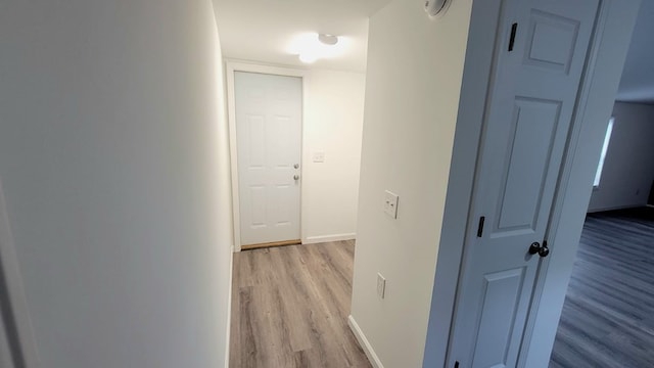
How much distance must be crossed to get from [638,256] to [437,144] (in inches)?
179

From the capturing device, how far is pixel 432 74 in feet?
3.82

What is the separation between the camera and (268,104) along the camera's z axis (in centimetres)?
304

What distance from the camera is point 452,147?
3.53 feet

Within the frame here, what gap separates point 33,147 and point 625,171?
8.35m

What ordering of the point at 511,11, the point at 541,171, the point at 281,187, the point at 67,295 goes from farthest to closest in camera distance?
1. the point at 281,187
2. the point at 541,171
3. the point at 511,11
4. the point at 67,295

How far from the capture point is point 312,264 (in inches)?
118

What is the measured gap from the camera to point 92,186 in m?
0.28

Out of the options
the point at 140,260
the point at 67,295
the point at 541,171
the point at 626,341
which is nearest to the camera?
the point at 67,295

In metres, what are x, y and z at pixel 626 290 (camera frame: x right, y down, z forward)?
(3.07, 1.09, 2.71)

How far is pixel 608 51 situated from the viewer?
125 centimetres

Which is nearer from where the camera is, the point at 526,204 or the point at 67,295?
the point at 67,295

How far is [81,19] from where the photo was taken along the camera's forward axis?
10.6 inches

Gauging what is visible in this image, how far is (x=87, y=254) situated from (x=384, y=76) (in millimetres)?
1536

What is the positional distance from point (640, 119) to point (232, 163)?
7.76 meters

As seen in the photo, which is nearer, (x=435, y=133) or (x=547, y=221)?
(x=435, y=133)

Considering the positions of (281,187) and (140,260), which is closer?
(140,260)

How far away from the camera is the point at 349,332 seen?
2.03 m

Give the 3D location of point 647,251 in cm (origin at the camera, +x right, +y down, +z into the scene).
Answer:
(448, 95, 370)

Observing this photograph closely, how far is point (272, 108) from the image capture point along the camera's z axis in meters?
3.06

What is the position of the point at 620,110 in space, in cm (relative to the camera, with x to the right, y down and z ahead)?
(566, -141, 509)

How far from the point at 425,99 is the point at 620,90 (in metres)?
4.96

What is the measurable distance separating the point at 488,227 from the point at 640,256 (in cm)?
421
